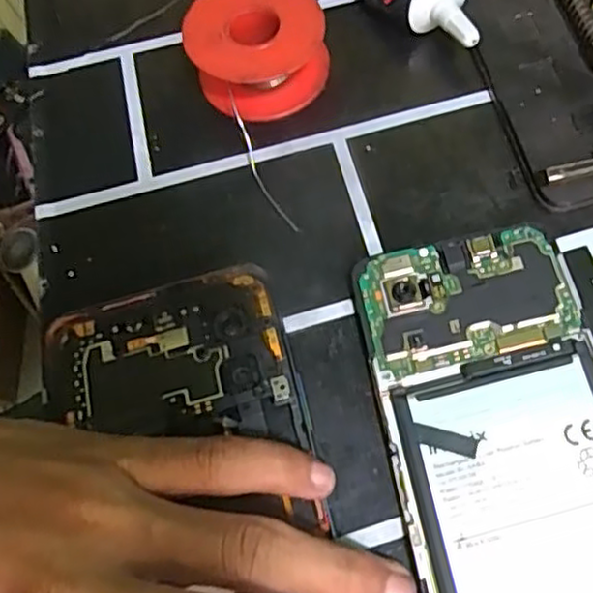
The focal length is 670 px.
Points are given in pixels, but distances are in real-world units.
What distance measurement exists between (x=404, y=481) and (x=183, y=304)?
0.305 feet

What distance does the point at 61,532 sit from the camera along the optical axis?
0.176 m

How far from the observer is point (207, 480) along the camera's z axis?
0.193m

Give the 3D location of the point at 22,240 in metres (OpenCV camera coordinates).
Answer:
(-0.387, -0.091, 1.027)

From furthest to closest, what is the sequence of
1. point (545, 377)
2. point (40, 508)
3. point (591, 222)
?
point (591, 222) > point (545, 377) > point (40, 508)

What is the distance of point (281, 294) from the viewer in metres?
0.236

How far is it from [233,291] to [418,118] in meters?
0.101

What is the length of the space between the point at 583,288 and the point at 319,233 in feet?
0.311

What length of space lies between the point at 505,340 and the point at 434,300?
0.027 meters

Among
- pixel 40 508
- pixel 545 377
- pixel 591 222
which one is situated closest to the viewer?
pixel 40 508

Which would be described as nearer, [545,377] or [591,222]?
[545,377]

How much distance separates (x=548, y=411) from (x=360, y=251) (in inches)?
3.25

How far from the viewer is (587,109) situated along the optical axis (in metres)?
0.240

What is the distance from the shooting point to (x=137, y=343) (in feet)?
0.769

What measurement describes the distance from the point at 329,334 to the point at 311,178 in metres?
0.061

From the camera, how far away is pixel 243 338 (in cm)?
23.1

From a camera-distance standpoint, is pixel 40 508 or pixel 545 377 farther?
pixel 545 377

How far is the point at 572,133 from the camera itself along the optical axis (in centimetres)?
23.8

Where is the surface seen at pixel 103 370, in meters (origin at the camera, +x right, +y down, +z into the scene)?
(-0.061, 0.022, 0.234)

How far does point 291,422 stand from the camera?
0.220 metres

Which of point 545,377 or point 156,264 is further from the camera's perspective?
point 156,264

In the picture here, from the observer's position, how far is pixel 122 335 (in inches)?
9.28

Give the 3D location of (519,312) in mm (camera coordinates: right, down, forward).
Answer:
(75, 5, 217)
